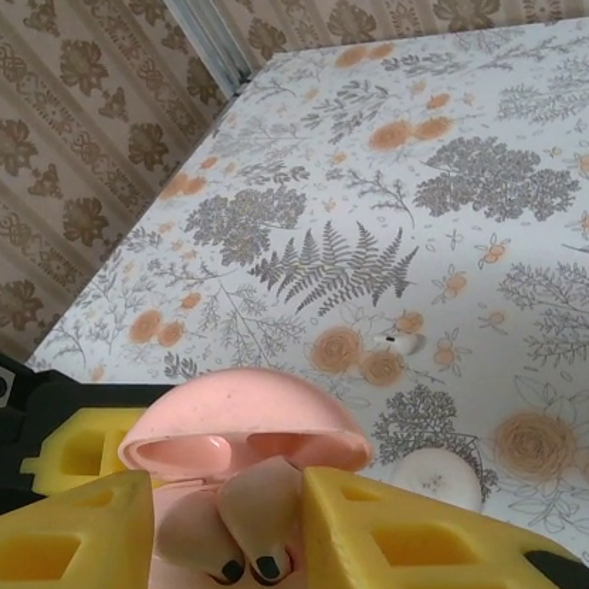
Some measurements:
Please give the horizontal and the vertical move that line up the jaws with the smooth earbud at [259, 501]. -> right by 0.5cm / down by 0.1cm
